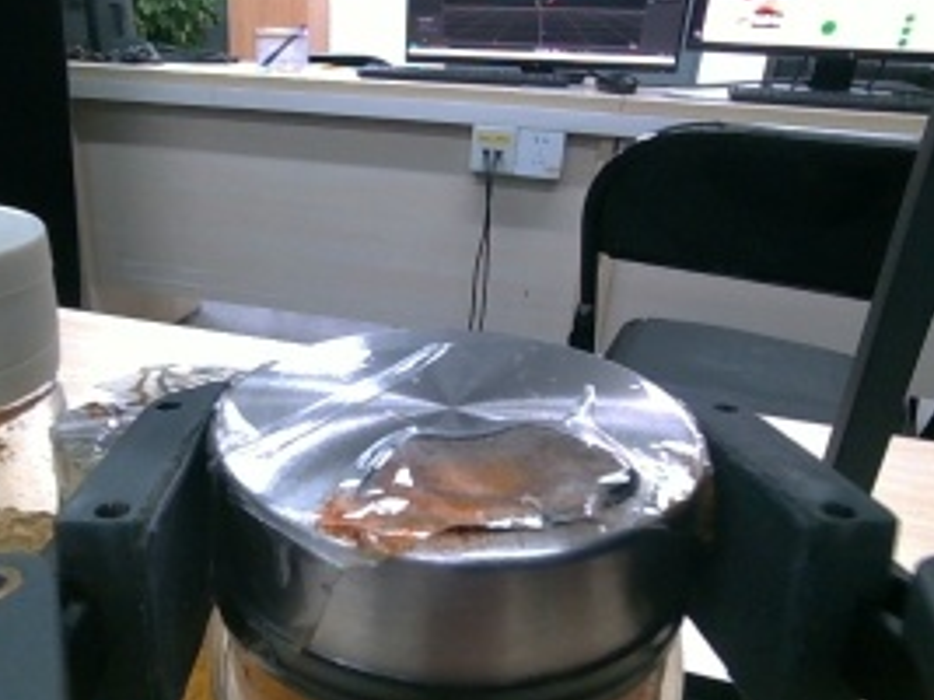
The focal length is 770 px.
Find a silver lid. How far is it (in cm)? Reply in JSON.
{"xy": [505, 596], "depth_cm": 6.7}
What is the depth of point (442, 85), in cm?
151.1
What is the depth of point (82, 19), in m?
1.945
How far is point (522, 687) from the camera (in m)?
0.070
